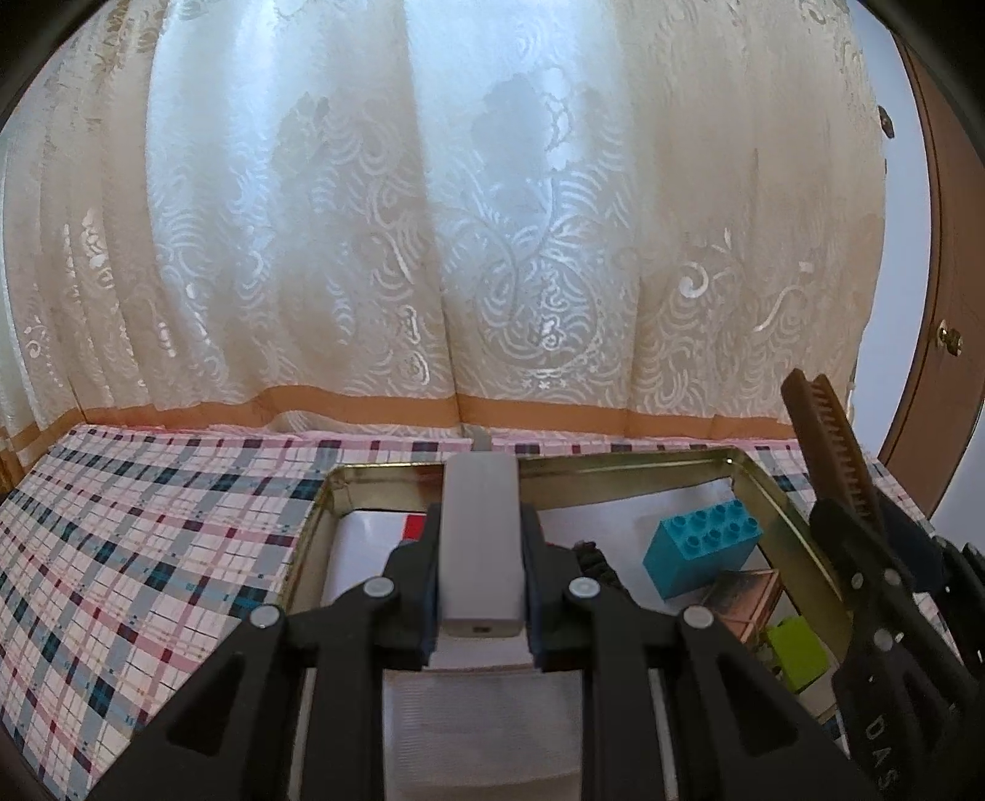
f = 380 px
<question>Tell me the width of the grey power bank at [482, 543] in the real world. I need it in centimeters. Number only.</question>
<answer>2.0</answer>
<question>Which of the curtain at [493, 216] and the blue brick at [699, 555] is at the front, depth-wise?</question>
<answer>blue brick</answer>
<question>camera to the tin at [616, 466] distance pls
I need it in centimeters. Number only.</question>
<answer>23.7</answer>
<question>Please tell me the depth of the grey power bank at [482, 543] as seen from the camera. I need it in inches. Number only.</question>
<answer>3.5</answer>
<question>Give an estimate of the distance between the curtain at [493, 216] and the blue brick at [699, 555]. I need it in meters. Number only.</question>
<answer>0.253</answer>
